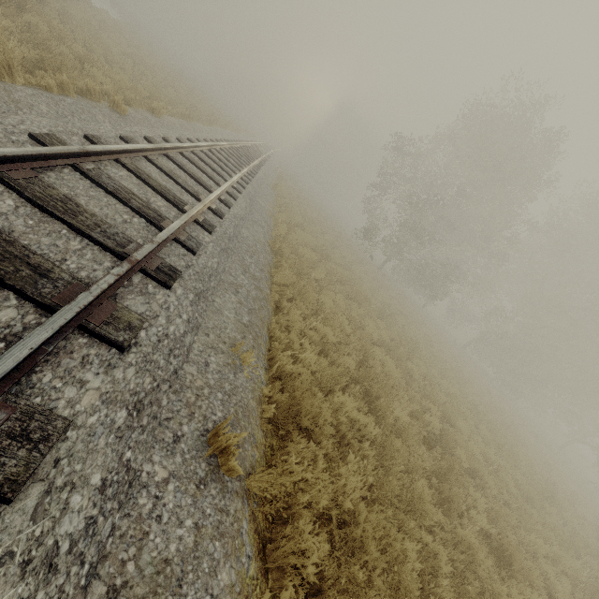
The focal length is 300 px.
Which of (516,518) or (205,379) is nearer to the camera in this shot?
(205,379)

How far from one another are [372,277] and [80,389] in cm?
2128

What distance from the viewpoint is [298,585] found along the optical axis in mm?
2809

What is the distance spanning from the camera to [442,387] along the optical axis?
12.2m

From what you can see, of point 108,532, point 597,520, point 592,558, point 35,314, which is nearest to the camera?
point 108,532

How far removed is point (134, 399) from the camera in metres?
2.40

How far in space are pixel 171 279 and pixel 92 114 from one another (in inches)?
207

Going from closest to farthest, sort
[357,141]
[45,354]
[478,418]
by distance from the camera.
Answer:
[45,354]
[478,418]
[357,141]

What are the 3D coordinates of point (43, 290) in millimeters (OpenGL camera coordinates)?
(-2062, 72, -2412)

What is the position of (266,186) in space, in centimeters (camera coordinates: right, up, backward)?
(-185, 629, -1670)

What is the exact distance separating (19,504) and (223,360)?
2.23 metres

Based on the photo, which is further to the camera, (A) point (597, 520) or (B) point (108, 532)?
(A) point (597, 520)

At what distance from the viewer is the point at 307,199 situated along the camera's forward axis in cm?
2927

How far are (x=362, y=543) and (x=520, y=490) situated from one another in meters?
9.42

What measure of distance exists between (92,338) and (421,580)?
4909mm

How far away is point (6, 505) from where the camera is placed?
150 centimetres

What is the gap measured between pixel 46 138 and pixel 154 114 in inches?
313

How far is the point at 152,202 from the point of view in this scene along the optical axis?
504cm

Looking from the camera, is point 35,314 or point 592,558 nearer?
point 35,314

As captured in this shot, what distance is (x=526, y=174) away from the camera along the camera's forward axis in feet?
71.7

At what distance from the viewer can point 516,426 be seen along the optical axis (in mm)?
19625

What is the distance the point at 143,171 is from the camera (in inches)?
218

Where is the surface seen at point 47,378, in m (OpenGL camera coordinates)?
(-1.72, -0.54, -2.04)
